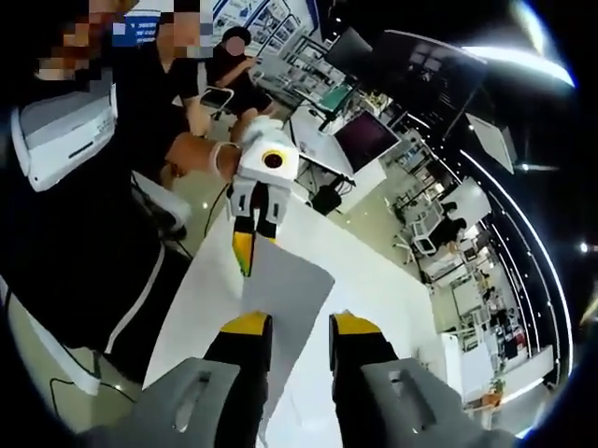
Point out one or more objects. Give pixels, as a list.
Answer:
- paper (284, 280)

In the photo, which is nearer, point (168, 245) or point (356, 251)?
point (168, 245)

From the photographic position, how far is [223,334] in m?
0.085

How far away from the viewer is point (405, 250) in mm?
3304

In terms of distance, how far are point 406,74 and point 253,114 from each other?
130.7 centimetres

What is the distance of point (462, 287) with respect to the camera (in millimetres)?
3784

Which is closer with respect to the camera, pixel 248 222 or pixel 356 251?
pixel 248 222

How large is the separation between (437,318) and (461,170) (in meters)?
3.777

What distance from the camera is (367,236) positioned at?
269.5 cm

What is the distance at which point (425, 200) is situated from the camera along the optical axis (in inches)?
145.96

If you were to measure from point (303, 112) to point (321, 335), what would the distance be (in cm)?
182.5

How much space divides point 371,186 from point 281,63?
3.233 metres

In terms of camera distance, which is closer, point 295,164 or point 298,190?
point 295,164

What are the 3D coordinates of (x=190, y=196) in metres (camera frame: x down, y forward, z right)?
(-0.230, 1.319, -0.825)

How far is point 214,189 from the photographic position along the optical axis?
148.8 cm

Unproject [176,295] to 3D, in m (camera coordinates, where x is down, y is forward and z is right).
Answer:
(0.126, 0.297, -0.227)

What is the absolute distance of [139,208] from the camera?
37.7 centimetres

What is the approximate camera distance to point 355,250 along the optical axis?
28.74 inches
